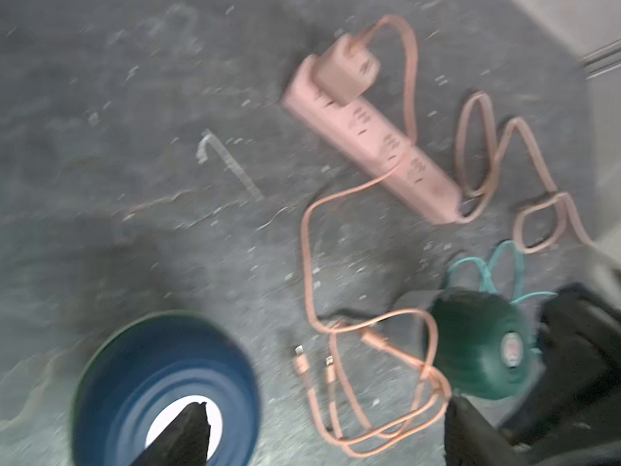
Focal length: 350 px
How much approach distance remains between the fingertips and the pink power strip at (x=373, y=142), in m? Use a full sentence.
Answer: The approach depth from the fingertips to the pink power strip at (x=373, y=142) is about 0.281 meters.
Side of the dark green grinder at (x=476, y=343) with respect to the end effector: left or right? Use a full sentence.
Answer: The lateral correction needed for the dark green grinder at (x=476, y=343) is to the right.
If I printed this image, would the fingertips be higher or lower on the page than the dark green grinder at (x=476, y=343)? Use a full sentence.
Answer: The fingertips are lower in the image.
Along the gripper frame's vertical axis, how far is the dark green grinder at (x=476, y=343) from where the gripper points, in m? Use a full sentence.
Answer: The up/down move of the end effector in its own frame that lines it up with the dark green grinder at (x=476, y=343) is 0.118 meters down.
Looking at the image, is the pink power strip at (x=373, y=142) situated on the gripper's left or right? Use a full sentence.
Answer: Measured against the claw, the pink power strip at (x=373, y=142) lies right.
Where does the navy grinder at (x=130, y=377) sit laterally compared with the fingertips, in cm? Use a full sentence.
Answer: To line the gripper up with the navy grinder at (x=130, y=377), it needs to move 8.2 centimeters to the left.
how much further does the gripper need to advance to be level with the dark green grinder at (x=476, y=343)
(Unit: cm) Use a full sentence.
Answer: The gripper's remaining advance to be level with the dark green grinder at (x=476, y=343) is 14.8 centimeters.
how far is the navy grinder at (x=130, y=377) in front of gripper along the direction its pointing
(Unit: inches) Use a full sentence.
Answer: Along the tool axis, the navy grinder at (x=130, y=377) sits beyond the tool tip by 1.6 inches.
